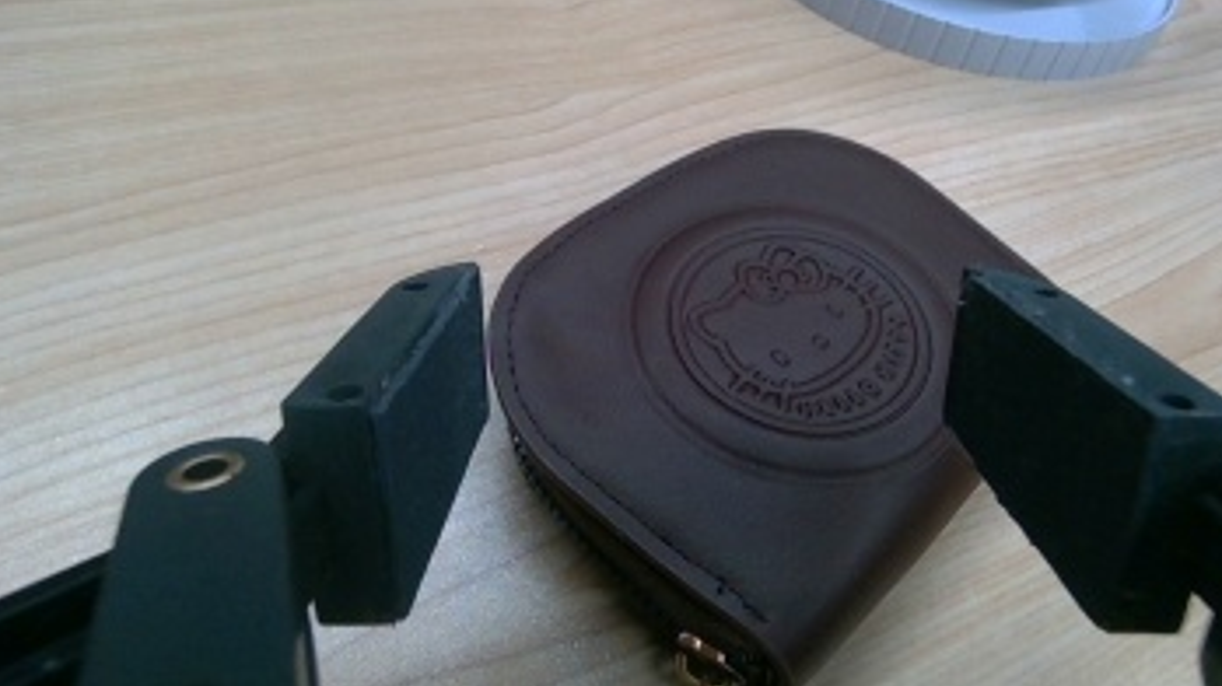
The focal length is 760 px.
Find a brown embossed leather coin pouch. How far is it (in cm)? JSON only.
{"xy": [723, 316], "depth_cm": 14.1}
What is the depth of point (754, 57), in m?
0.253
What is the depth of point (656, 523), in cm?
11.6
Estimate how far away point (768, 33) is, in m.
0.264
